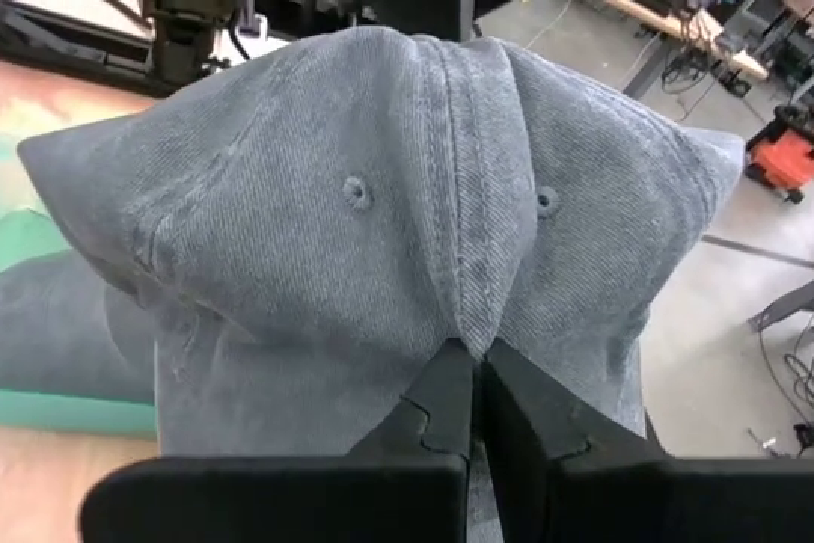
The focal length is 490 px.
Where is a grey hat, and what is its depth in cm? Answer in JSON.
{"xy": [394, 193], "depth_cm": 11.2}
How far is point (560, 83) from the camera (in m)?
0.12
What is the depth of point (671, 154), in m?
0.12
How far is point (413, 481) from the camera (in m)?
0.04
